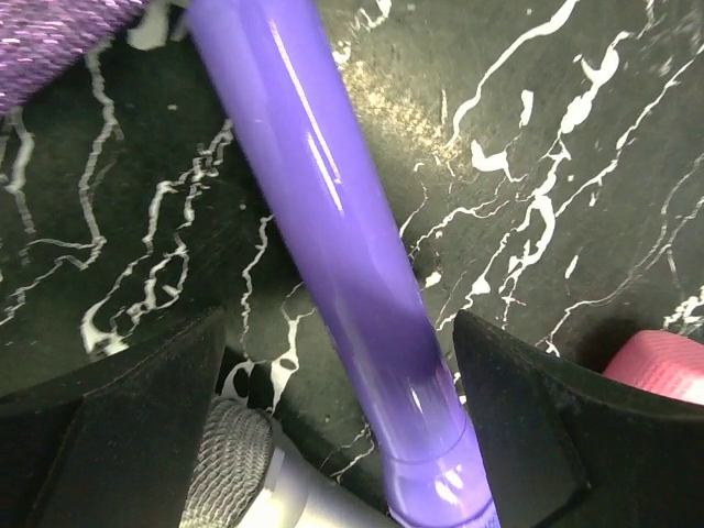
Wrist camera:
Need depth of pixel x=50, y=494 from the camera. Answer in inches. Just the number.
2.5
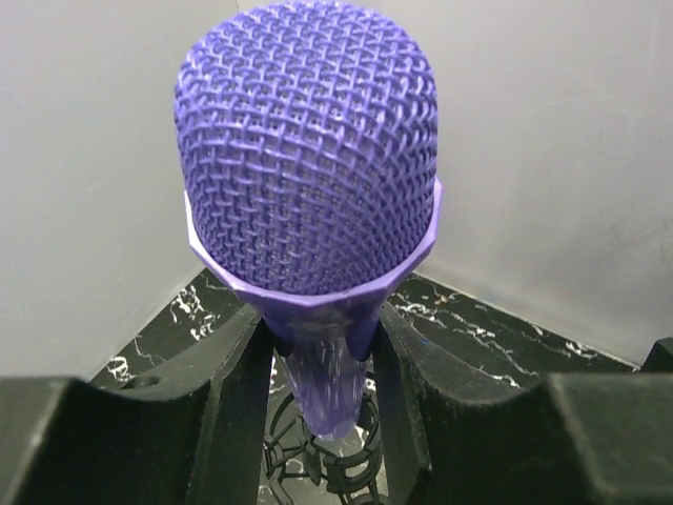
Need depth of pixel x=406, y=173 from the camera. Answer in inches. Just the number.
2.8
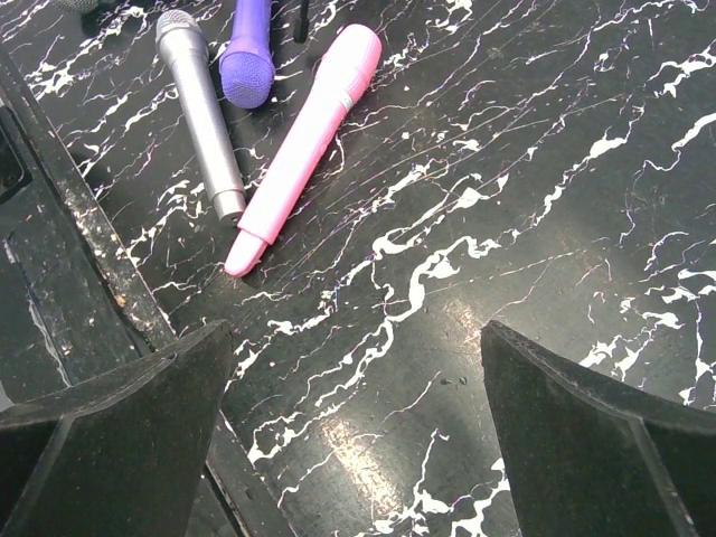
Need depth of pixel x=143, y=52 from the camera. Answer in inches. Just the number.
18.8
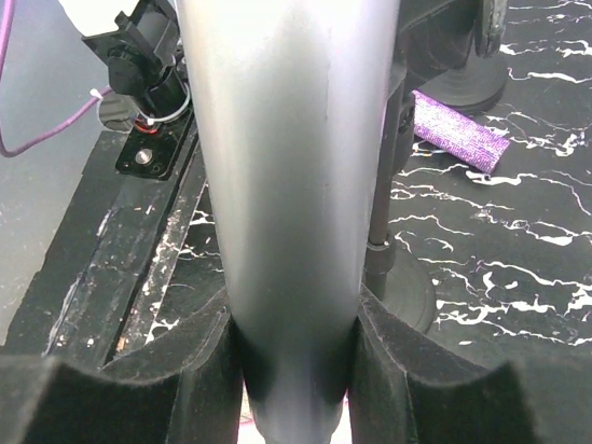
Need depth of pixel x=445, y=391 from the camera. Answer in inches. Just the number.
1.7
